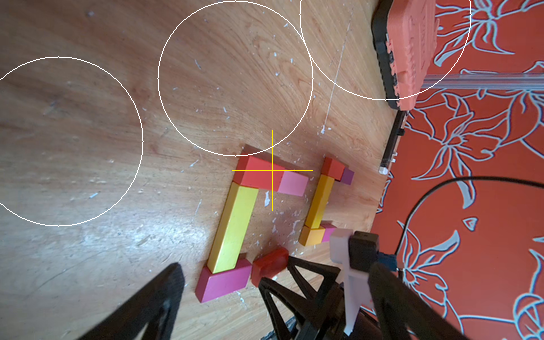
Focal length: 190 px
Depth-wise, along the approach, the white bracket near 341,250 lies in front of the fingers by 9.7 cm.
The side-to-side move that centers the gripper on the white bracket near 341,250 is 8.0 cm right.
